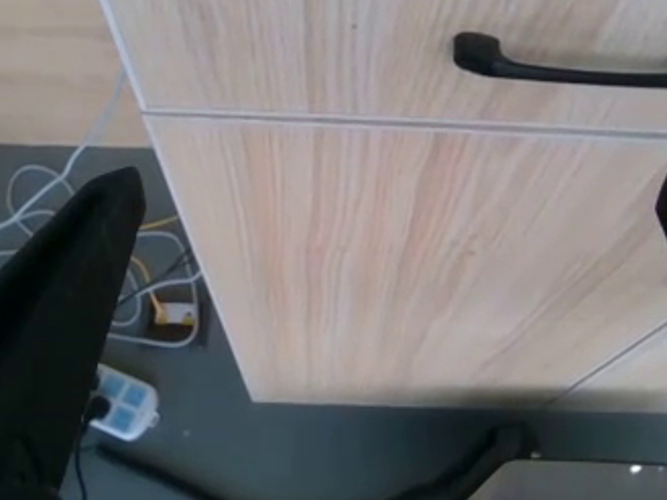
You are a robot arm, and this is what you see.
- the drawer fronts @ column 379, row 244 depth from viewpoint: 49.0 centimetres
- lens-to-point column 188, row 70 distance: 32.1 centimetres
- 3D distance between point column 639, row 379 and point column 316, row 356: 40.2 centimetres
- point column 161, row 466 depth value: 95.6 centimetres
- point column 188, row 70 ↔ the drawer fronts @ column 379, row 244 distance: 21.4 centimetres
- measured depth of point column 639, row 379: 82.1 centimetres
